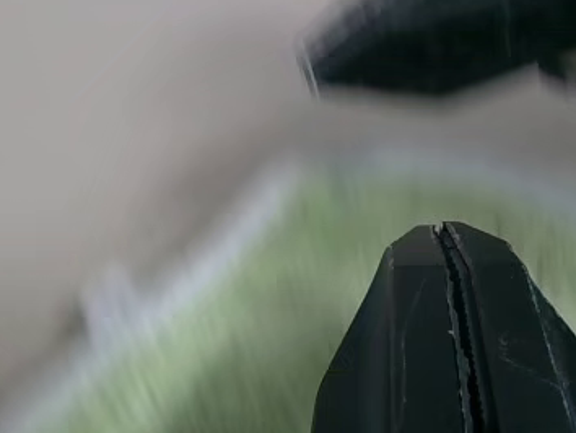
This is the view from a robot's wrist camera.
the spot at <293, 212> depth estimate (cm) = 18.4
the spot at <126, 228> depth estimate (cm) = 19.4
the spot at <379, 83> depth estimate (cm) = 15.2
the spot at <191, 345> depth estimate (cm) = 15.8
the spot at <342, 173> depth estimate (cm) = 19.6
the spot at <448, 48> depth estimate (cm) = 14.5
